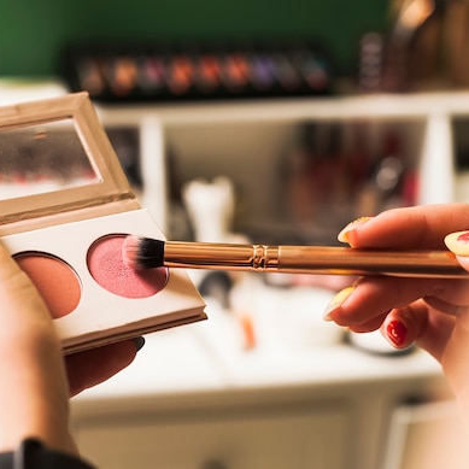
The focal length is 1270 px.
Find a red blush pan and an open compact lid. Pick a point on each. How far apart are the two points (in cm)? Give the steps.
Red blush pan: at (121, 271), depth ≈ 45.2 cm
Open compact lid: at (24, 160), depth ≈ 47.7 cm
Offset across the image ≈ 5.5 cm
Depth offset = 47.7 − 45.2 = 2.5 cm
Distance = √(offset across the image² + depth offset²) = √(5.5² + 2.5²) = 6.0 cm
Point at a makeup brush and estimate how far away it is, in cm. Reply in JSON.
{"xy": [291, 259], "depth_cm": 43.3}
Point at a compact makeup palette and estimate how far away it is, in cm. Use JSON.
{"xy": [58, 214], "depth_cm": 46.6}
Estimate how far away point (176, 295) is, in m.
0.445
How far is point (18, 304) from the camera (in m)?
0.401
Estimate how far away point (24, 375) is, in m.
0.382
